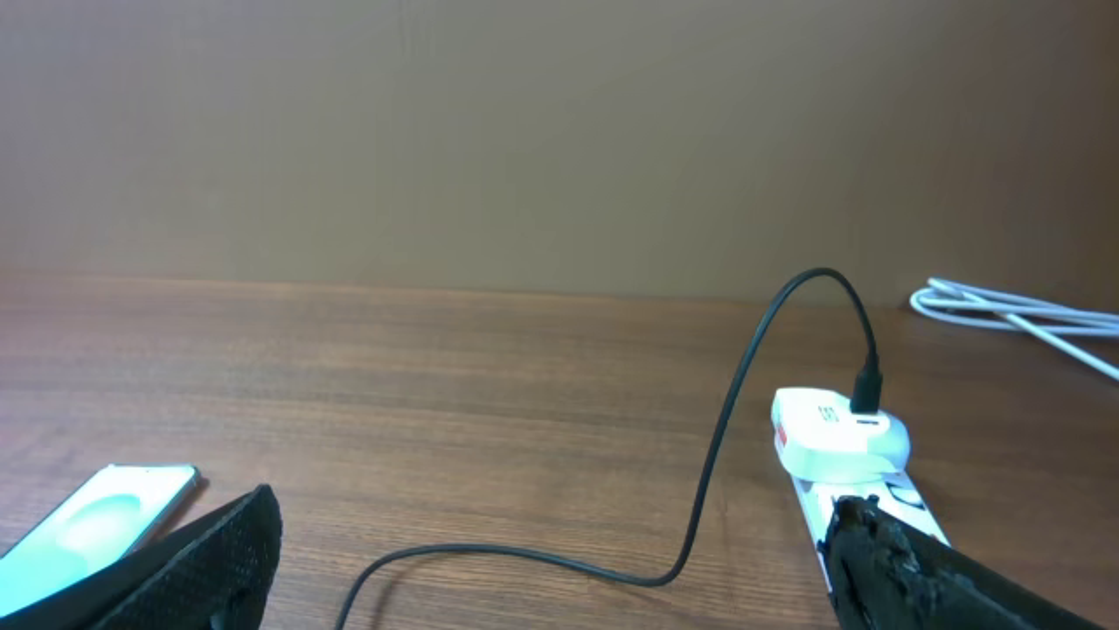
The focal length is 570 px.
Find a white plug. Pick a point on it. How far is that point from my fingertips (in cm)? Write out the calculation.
Where the fingertips would meet: pixel (552, 522), depth ≈ 9.5 cm
White plug: pixel (841, 447), depth ≈ 32.4 cm
Ahead = object depth − fingertip depth = 32.4 − 9.5 = 22.9 cm
Right of the fingertips ≈ 16.6 cm
Down from the fingertips ≈ 4.2 cm
Total distance = √(ahead² + right² + down²) = √(22.9² + 16.6² + 4.2²) = 28.6 cm
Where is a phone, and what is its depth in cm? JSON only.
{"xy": [126, 499], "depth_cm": 34.4}
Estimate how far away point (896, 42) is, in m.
0.508
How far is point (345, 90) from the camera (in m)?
0.576
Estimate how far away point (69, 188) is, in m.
0.658
